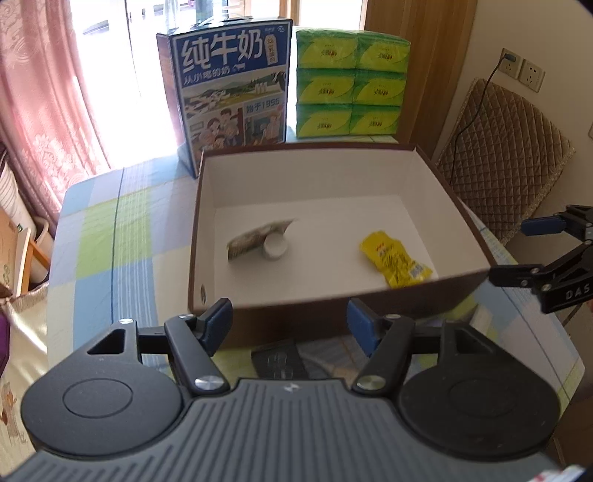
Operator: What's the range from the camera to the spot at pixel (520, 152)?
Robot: 614 mm
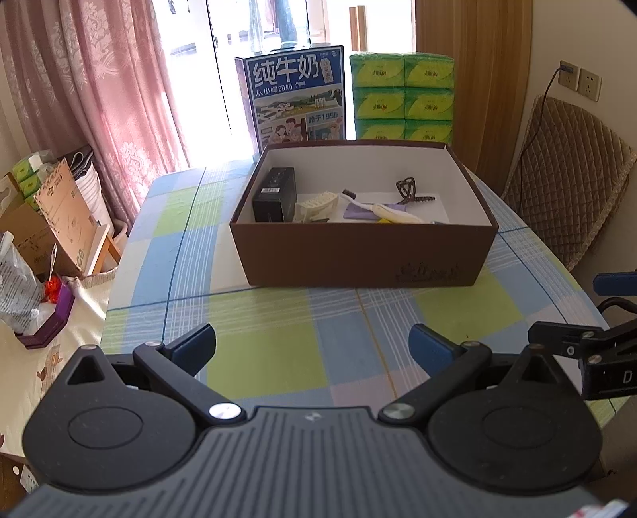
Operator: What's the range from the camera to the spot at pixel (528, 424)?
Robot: 45 mm
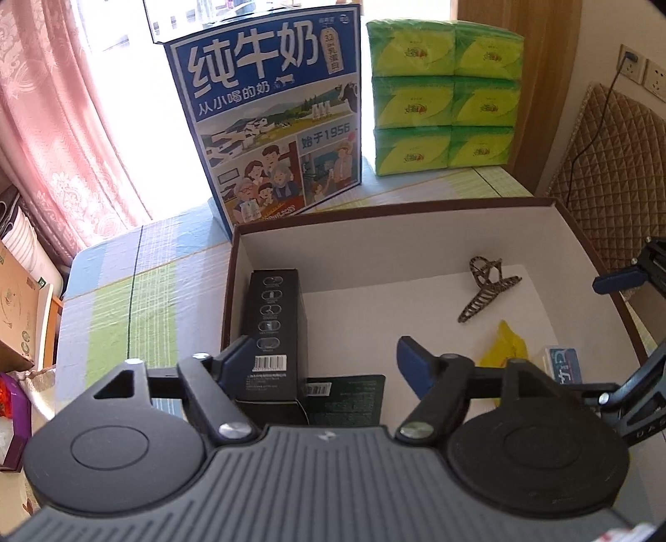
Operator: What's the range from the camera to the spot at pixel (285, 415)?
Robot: 200 mm
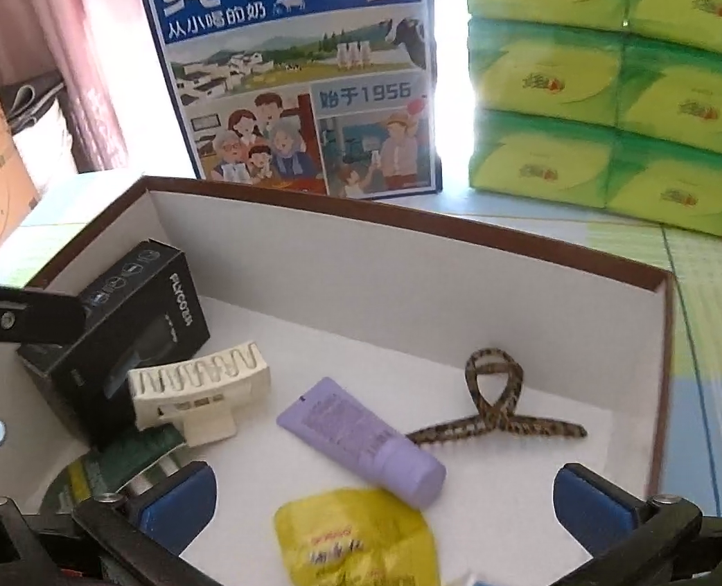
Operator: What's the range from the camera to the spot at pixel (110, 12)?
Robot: 1149 mm
